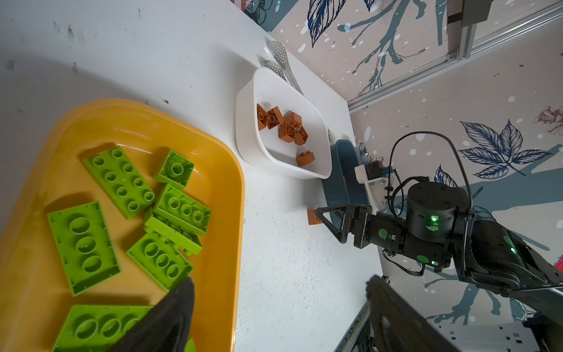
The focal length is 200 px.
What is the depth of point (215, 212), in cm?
25.8
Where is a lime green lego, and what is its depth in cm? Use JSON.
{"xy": [79, 228], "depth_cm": 16.6}
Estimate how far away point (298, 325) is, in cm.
36.0
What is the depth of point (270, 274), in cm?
33.4
